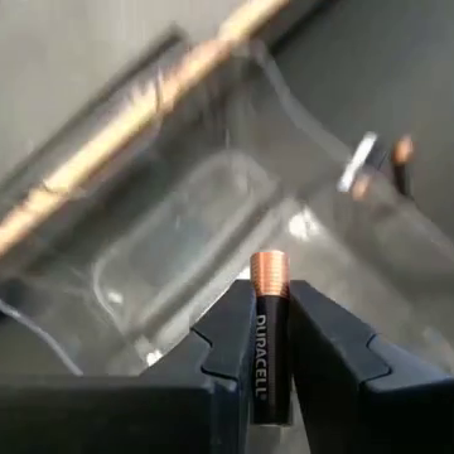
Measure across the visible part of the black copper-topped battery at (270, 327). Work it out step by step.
Physical size ≈ 3.9 cm
Edges: (270, 251), (271, 424)
Size in pixels = √((271 - 270)² + (424 - 251)²) = 173 px
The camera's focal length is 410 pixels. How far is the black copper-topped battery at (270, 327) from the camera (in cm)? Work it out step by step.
Distance = focal length · physical size / size in pixels = 410 · 3.9 / 173 = 9.2 cm
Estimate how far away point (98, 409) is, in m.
0.04
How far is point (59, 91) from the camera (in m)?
1.32
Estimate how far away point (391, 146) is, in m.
0.31
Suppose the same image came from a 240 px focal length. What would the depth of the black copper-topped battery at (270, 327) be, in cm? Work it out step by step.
Distance = focal length · physical size / size in pixels = 240 · 3.9 / 173 = 5.4 cm
